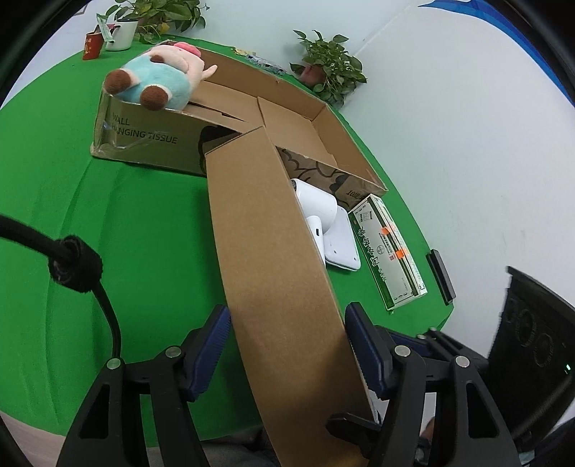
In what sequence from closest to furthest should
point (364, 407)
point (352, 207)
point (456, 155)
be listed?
point (364, 407) < point (352, 207) < point (456, 155)

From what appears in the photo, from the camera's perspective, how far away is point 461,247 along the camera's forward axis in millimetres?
554

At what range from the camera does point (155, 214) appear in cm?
18.1

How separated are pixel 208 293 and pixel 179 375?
4.63 inches

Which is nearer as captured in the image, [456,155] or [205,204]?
[205,204]

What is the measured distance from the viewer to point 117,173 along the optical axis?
0.564 feet

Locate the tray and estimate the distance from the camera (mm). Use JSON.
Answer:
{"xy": [151, 142], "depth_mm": 169}

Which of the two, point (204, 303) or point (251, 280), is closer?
point (251, 280)

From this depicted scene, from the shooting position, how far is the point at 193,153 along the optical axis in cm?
20.0

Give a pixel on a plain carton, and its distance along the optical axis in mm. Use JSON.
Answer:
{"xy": [273, 259], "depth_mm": 130}

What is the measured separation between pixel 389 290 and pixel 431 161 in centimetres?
62.5

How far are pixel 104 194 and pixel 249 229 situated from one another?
16.0 cm

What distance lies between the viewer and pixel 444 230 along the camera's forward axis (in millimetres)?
608

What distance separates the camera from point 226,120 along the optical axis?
1.051 ft

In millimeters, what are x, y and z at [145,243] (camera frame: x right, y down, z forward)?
(-124, -6, 165)

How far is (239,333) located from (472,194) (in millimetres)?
781

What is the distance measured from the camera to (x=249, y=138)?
0.17 m

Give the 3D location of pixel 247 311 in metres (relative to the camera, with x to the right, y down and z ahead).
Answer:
(-0.023, 0.035, 0.123)

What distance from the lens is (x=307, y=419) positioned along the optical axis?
93 millimetres
